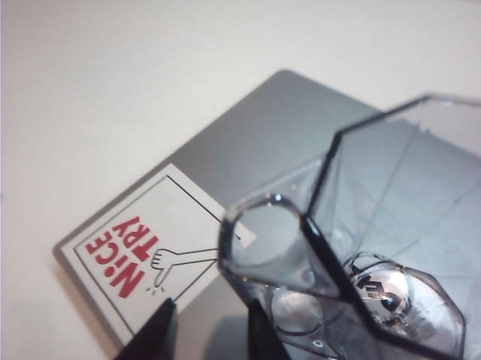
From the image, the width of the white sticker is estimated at 9.1 centimeters.
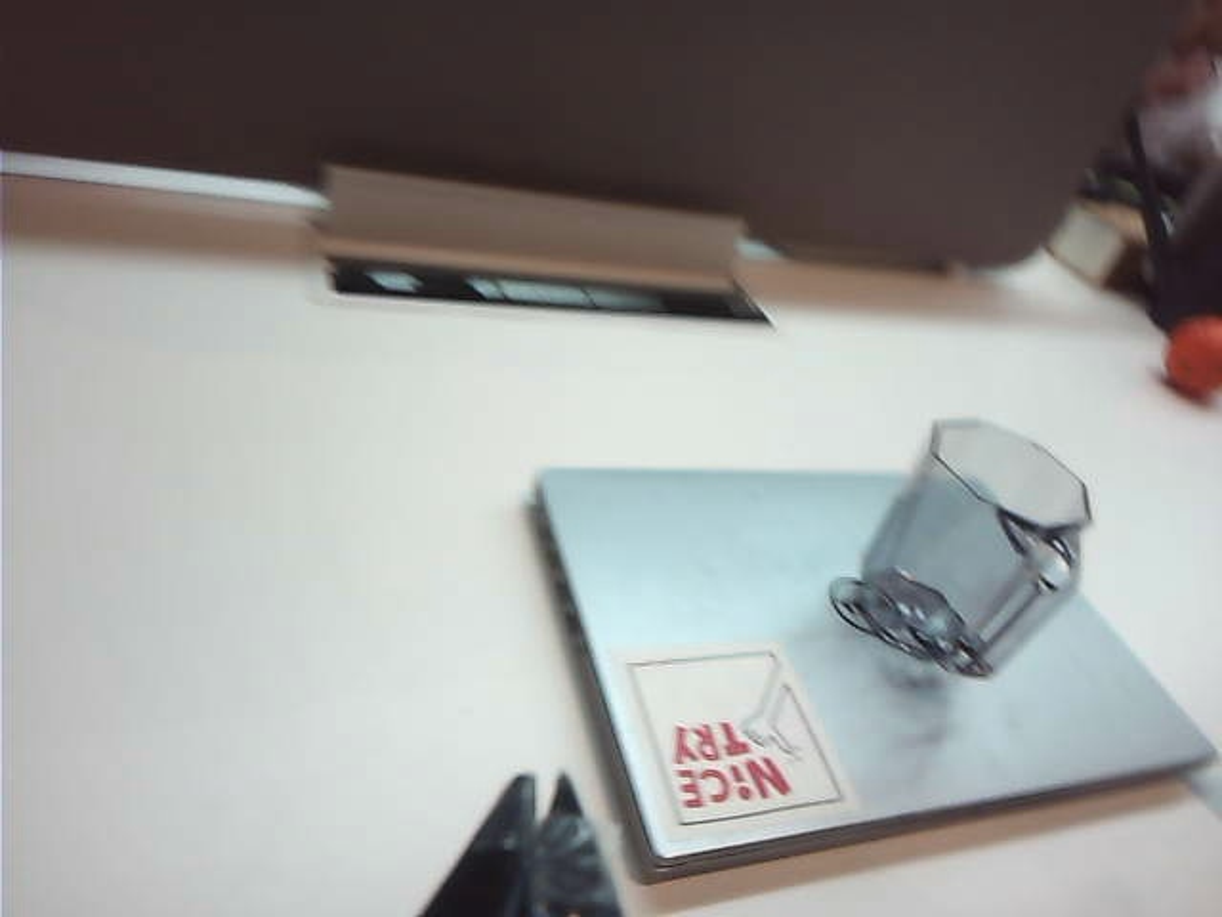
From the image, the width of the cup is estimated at 9.7 centimeters.
